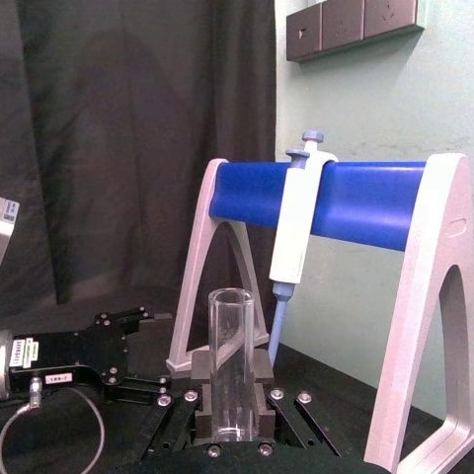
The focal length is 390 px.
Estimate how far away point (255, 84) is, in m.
0.834
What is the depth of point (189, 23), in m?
0.771
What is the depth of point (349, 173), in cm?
33.7
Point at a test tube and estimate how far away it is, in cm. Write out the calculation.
Location: (239, 310)
Opposite edges: (211, 365), (252, 364)
Span in the image = sqrt((252 - 211)^2 + (365 - 364)^2) = 41 px
Actual span ≈ 1.5 cm
Distance from the camera = focal length * actual span / span in the image = 390 * 1.5 / 41 = 14.3 cm
